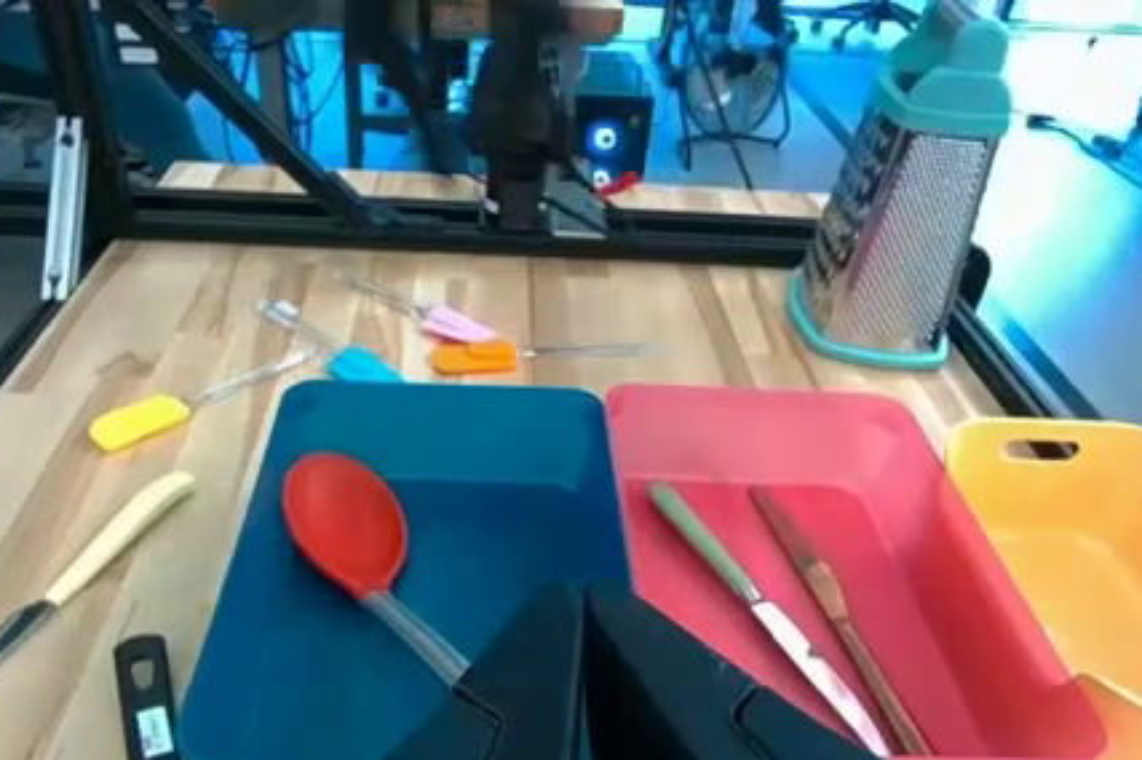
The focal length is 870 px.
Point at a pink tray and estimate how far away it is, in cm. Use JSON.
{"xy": [827, 445], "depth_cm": 53.7}
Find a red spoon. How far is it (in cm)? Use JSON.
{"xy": [340, 507], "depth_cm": 48.5}
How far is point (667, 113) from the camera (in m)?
3.211
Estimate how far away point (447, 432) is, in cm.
52.4
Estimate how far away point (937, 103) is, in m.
0.567
